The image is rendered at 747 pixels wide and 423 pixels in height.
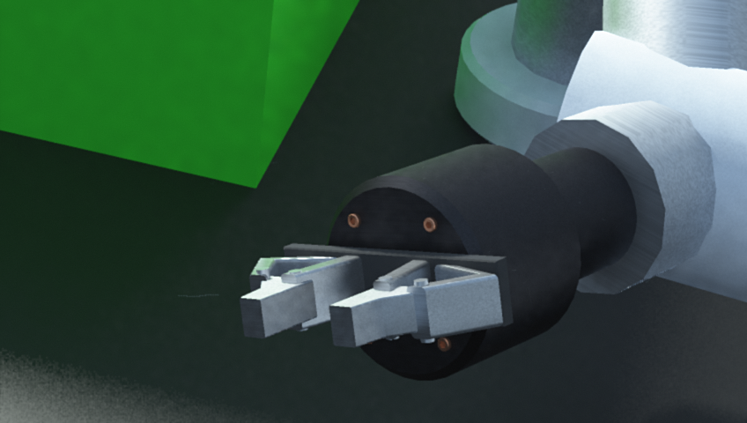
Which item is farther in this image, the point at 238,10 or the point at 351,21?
the point at 351,21

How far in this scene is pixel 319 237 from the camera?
1043mm

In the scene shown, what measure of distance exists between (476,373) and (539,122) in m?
0.174

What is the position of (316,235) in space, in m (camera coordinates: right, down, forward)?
(-0.026, 0.011, 1.044)

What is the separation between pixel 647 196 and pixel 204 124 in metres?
0.275

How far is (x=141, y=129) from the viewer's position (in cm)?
106.9

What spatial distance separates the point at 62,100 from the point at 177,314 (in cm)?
14.5

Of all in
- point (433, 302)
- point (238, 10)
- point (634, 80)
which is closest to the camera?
point (433, 302)

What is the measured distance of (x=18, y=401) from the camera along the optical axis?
922mm

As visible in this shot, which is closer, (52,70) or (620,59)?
(620,59)

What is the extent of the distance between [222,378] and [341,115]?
0.224m

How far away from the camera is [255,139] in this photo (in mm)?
1057

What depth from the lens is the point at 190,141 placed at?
1.066 m

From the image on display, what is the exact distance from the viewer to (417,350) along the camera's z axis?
791 mm

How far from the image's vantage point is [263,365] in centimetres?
95.9

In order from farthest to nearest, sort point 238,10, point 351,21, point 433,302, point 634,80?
point 351,21
point 238,10
point 634,80
point 433,302

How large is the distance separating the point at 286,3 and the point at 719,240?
260 mm

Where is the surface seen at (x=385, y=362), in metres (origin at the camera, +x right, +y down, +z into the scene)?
(0.004, 0.053, 0.802)

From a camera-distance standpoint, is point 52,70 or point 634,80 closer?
point 634,80

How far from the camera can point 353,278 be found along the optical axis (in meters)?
0.788

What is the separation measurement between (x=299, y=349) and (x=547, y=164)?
177mm

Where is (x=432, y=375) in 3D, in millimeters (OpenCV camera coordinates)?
(21, 57, 791)

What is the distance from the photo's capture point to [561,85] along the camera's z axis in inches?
43.79
